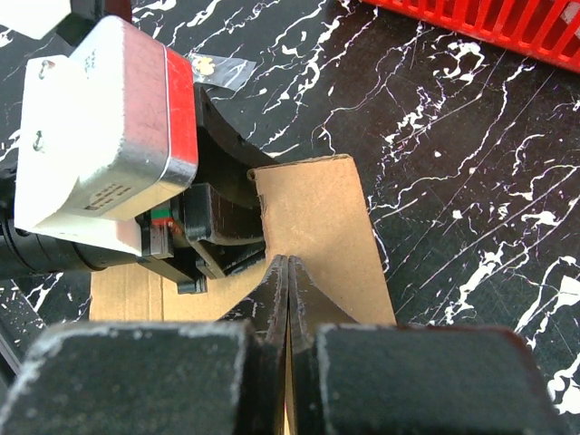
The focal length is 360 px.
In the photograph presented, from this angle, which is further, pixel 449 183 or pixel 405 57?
pixel 405 57

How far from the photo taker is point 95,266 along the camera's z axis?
17.2 cm

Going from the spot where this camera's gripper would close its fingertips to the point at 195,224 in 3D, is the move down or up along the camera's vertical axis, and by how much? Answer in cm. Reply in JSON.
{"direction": "up", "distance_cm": 1.8}

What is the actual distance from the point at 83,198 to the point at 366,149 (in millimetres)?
209

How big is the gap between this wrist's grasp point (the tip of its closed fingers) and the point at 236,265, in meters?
0.060

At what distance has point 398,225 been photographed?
0.817 ft

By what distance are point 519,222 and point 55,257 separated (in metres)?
0.271

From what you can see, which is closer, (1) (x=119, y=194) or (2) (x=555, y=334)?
(1) (x=119, y=194)

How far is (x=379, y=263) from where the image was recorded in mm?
153

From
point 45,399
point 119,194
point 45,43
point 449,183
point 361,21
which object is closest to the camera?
point 45,399

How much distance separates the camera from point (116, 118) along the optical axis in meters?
0.096

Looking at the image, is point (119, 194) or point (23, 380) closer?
point (23, 380)

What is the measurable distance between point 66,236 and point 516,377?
135mm

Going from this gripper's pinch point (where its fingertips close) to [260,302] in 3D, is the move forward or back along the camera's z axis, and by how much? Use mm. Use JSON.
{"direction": "back", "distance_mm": 54}

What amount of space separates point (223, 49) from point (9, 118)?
228 millimetres

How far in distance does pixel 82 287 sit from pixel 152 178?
0.217 meters

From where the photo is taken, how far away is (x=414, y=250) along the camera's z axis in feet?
0.792

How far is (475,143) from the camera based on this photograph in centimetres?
26.0

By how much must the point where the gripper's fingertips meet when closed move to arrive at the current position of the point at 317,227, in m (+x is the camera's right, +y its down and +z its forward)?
(0.013, -0.017, 0.010)

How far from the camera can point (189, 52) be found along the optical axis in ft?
1.116

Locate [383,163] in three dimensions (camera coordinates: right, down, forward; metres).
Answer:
(0.068, -0.043, 0.267)

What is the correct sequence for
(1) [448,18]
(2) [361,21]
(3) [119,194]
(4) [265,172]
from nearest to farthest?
1. (3) [119,194]
2. (4) [265,172]
3. (1) [448,18]
4. (2) [361,21]

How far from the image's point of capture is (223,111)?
30.9 centimetres

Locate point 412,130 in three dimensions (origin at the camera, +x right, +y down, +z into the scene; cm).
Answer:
(9.2, -7.0, 27.2)

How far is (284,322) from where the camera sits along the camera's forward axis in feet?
0.274

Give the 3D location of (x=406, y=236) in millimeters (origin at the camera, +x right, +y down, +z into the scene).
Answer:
(78, 11, 245)

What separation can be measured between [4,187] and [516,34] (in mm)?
326
